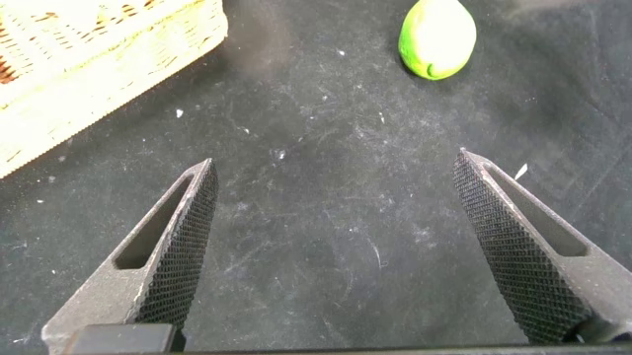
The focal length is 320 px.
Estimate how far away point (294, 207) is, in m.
0.259
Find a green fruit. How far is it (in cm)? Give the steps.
Location: (437, 37)
Edges: (399, 39), (475, 39)
Size in the image = 475 − 399 = 76 px
True size ≈ 6.4 cm
Distance = focal length × true size ÷ size in the image = 320 × 6.4 ÷ 76 = 26.9 cm
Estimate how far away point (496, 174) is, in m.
0.102
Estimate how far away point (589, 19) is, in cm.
38.2
